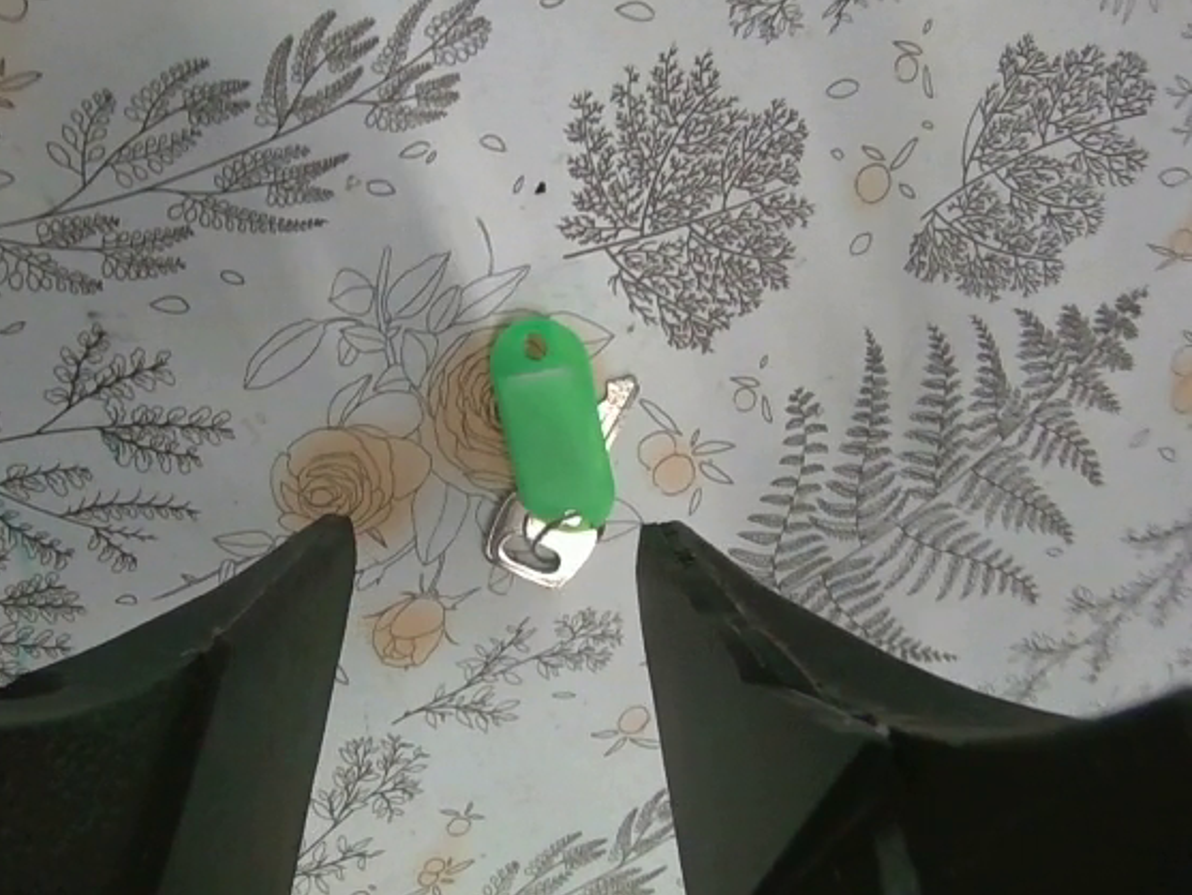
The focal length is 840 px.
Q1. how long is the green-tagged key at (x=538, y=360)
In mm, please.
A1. around 44 mm

